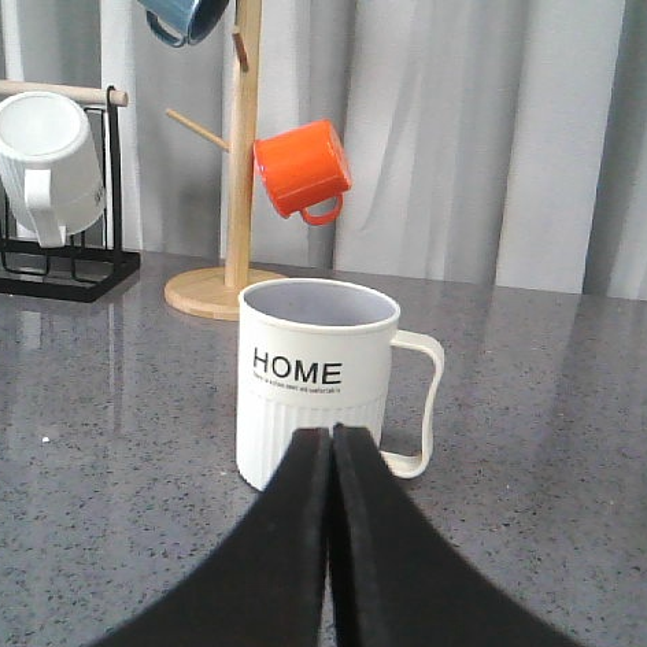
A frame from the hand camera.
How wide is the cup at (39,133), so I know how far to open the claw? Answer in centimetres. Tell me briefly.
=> Roughly 7.6 centimetres.
